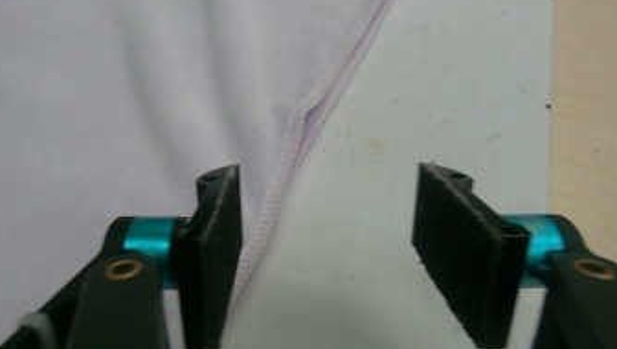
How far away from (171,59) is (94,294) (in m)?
0.204

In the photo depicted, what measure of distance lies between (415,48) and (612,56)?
0.373 feet

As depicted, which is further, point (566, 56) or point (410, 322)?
point (566, 56)

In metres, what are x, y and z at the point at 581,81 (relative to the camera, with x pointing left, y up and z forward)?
(-0.148, 0.050, 0.224)

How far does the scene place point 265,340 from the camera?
129 millimetres

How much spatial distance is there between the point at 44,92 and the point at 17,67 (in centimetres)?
4.1

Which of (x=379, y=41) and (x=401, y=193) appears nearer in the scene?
(x=401, y=193)

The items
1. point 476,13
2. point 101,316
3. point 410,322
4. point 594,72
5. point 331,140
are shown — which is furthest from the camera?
point 476,13

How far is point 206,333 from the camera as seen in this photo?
2.89 inches

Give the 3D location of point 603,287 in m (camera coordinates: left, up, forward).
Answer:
(-0.046, -0.018, 0.064)

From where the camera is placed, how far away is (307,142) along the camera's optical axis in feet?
0.617

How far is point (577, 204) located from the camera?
16.8 cm

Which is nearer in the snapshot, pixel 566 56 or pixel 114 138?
pixel 114 138

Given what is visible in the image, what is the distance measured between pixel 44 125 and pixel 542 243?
22.3 centimetres

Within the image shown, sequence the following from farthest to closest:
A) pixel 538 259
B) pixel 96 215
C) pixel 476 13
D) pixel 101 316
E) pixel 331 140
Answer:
pixel 476 13, pixel 331 140, pixel 96 215, pixel 538 259, pixel 101 316

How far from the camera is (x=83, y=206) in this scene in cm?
16.6

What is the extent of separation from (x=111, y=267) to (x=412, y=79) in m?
0.187

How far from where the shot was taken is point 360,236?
0.155 meters

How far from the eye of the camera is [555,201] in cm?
16.8

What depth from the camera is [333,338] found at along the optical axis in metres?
0.130

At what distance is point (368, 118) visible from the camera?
0.198 metres

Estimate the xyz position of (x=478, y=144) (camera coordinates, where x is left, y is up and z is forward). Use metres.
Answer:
(-0.077, 0.014, 0.185)

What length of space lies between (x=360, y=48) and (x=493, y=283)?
0.190m
